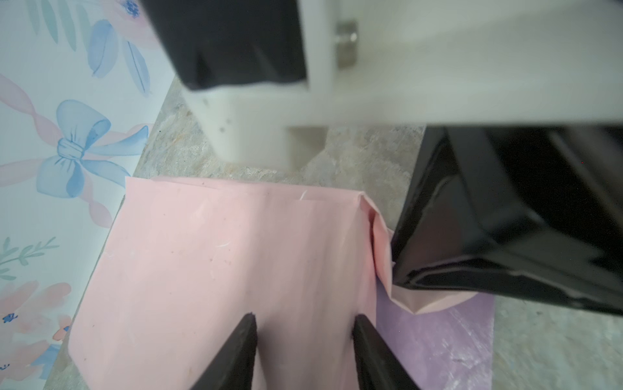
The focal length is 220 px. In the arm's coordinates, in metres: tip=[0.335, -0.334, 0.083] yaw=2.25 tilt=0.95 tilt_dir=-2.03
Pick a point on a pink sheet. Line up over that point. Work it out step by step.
Pink sheet: pixel (236, 253)
Where the gripper would land: (304, 326)
Gap right in the image ≈ -0.038 m
Gap up in the image ≈ 0.031 m
Image right, in the arm's axes = (cos(yaw), sin(yaw)) = (cos(2.25), sin(2.25)) = (-0.628, 0.778)
Image up, in the arm's axes = (-sin(yaw), cos(yaw)) = (-0.778, -0.628)
Move = gap right * image right + gap up * image up = -0.038 * (-0.628, 0.778) + 0.031 * (-0.778, -0.628) = (0.000, -0.049) m
Target = tip + move = (0.335, -0.334) + (0.000, -0.049) = (0.335, -0.383) m
Distance to move = sqrt(0.000^2 + (-0.049)^2) = 0.049 m
Lined up to begin with (within 0.02 m)? 0.049 >= 0.02, so no
